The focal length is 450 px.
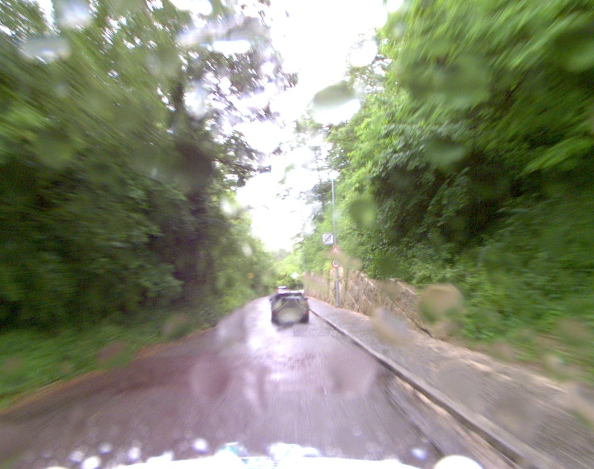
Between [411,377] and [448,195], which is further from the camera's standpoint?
[448,195]

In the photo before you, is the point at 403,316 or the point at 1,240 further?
the point at 403,316

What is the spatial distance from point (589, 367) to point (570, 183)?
7744 millimetres

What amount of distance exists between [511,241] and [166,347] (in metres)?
9.37

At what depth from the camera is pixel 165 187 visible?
40.0 ft

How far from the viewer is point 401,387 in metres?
6.63

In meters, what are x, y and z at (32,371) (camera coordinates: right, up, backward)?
(-4.22, -2.13, -6.62)

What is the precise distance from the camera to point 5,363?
20.6ft

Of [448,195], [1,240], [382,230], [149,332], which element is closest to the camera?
[1,240]

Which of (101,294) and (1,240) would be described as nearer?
(1,240)

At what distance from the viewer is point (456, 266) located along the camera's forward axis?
1191 centimetres

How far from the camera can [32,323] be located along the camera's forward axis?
919 centimetres

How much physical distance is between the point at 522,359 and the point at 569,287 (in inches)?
77.5

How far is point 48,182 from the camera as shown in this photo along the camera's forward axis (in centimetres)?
1101

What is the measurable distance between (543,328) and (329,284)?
2605cm

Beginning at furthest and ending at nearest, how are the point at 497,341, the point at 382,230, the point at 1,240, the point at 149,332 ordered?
the point at 382,230 → the point at 149,332 → the point at 497,341 → the point at 1,240

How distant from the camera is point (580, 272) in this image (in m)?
8.18

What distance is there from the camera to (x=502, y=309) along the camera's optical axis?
379 inches

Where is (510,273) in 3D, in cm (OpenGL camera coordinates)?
(458, -88, -1035)

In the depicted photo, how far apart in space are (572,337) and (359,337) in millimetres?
5469

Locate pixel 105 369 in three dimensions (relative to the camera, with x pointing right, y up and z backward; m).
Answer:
(-3.81, -2.63, -8.42)

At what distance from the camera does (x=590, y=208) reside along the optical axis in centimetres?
853

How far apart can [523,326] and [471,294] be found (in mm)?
2148
